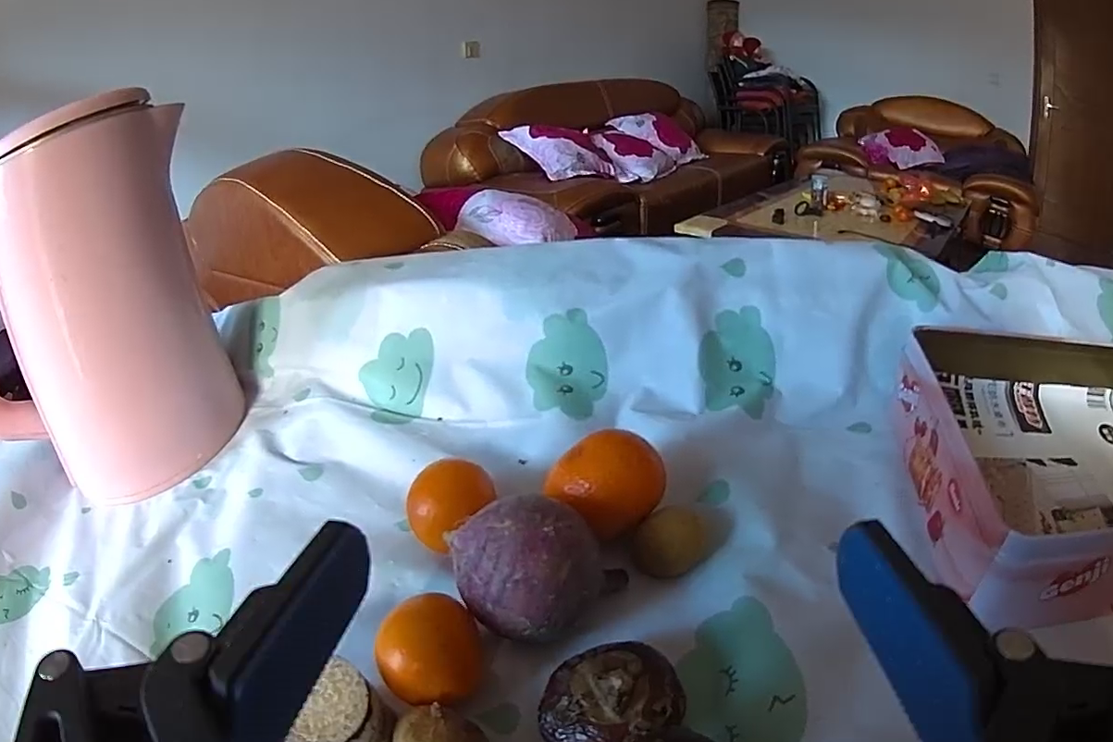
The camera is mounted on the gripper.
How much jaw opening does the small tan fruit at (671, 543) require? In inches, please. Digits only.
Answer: 1.1
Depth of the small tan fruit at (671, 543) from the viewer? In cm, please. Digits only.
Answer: 19.1
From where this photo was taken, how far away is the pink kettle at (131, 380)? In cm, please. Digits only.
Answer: 22.6
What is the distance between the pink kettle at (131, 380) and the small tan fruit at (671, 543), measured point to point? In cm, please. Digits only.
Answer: 28.2
